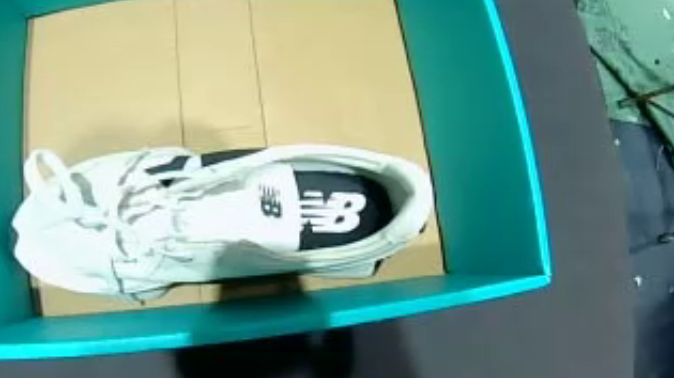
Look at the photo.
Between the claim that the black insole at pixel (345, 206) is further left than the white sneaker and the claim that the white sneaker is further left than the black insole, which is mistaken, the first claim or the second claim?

The first claim.

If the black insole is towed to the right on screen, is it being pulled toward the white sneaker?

No.

